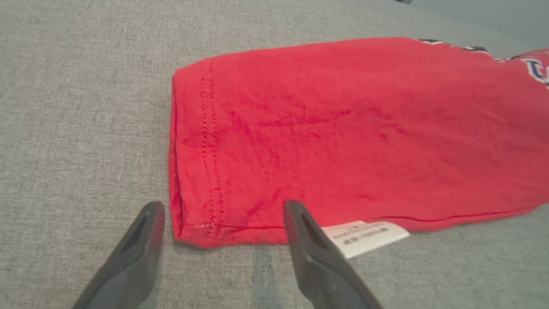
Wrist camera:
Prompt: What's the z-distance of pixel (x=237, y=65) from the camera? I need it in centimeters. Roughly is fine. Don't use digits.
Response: fourteen centimetres

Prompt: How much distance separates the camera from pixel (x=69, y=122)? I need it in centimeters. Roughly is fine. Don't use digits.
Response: thirteen centimetres

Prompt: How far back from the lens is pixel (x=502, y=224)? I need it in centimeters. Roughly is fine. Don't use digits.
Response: eighteen centimetres

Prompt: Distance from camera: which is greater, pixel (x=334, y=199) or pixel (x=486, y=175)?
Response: pixel (x=486, y=175)

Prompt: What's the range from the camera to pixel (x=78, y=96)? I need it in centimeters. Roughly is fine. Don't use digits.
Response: fourteen centimetres

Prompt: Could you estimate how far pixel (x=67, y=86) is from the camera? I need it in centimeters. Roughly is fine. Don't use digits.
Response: fourteen centimetres

